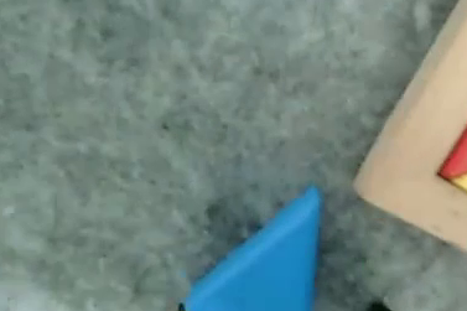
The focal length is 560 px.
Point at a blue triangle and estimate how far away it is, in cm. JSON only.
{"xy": [254, 301], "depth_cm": 11.2}
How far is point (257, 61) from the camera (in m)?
0.10
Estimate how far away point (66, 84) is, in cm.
10.1
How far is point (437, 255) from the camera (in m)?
0.12
